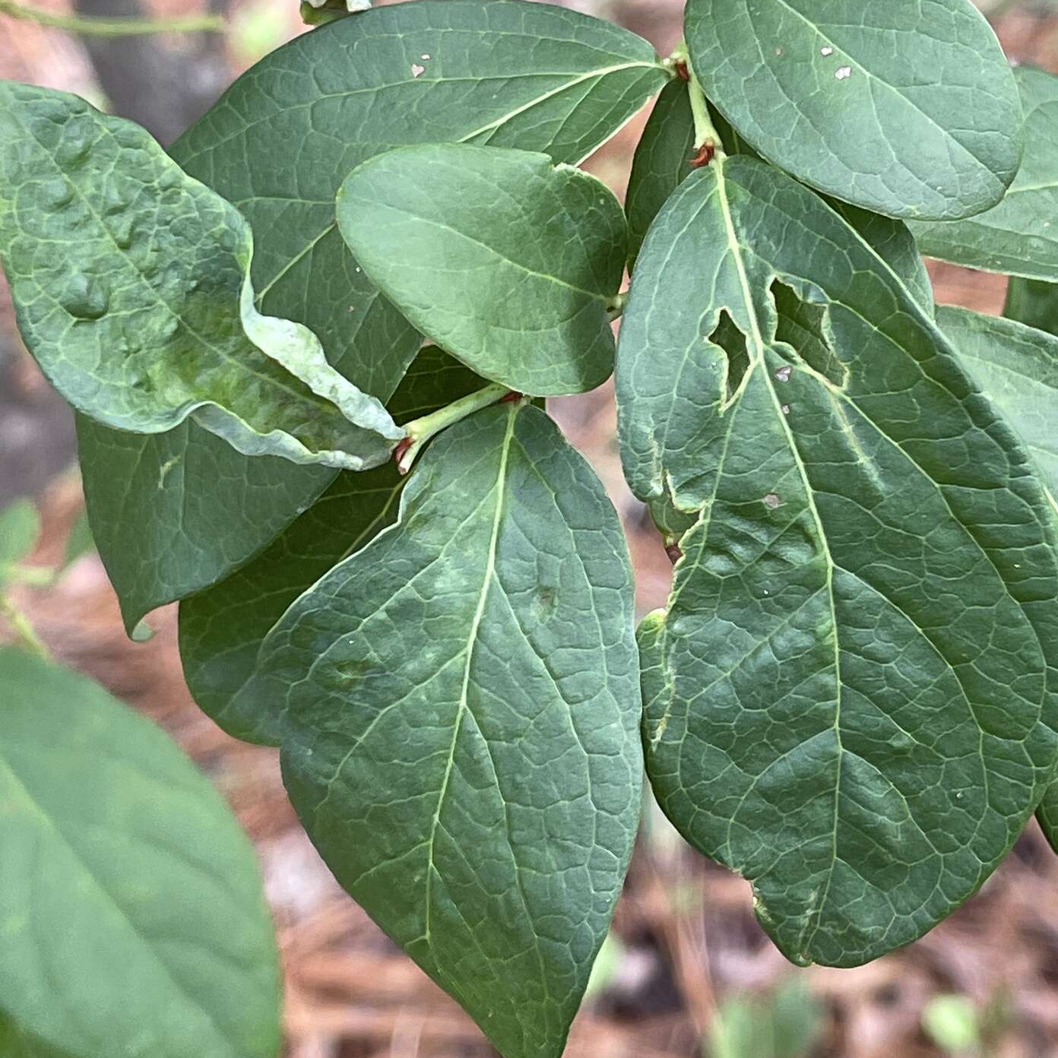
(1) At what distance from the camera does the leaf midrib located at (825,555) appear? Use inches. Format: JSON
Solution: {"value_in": 5.3}
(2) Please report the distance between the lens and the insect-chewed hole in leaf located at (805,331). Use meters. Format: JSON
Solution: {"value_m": 0.136}
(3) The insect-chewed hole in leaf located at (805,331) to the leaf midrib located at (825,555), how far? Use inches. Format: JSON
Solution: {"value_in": 0.7}
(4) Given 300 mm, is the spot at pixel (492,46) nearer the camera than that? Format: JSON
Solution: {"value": true}
